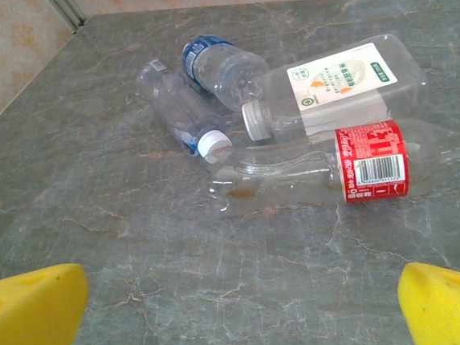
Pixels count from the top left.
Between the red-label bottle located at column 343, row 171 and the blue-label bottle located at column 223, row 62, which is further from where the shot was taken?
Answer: The blue-label bottle is the farther one.
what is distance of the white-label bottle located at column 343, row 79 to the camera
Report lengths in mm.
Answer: Roughly 290 millimetres.
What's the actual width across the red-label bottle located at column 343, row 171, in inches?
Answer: Around 1.8 inches, I'd say.
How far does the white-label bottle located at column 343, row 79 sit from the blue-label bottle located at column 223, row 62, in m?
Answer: About 0.120 metres apart.
